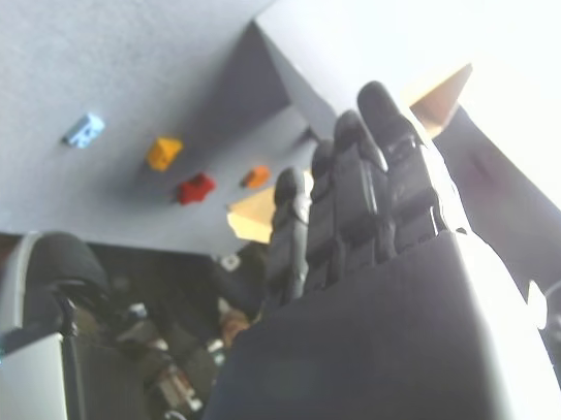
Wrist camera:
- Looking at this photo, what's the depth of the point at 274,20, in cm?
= 33.8
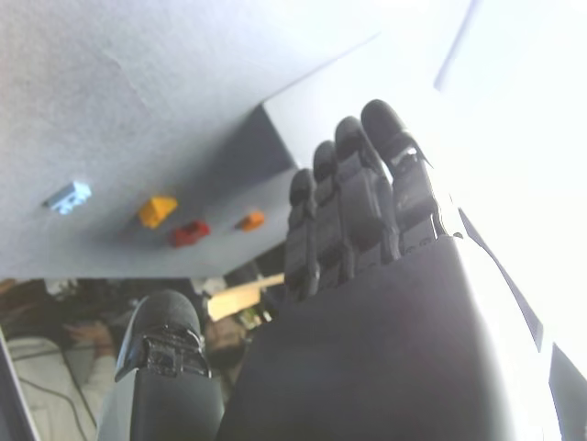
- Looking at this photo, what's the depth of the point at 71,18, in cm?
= 15.3
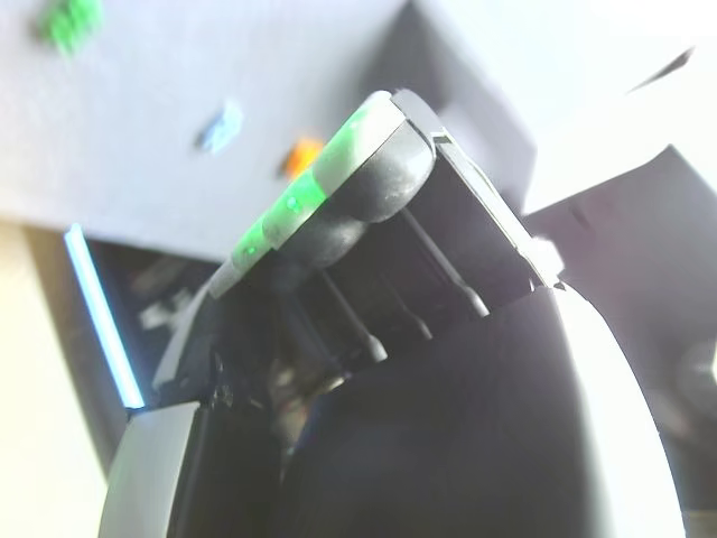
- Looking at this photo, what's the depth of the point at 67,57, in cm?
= 21.3
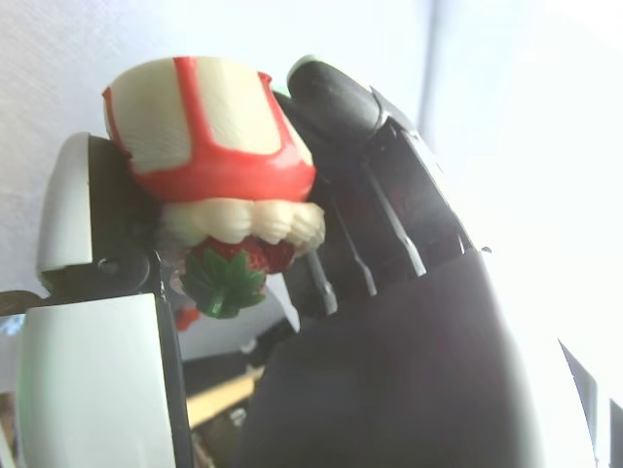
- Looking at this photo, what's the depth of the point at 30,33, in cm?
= 13.5
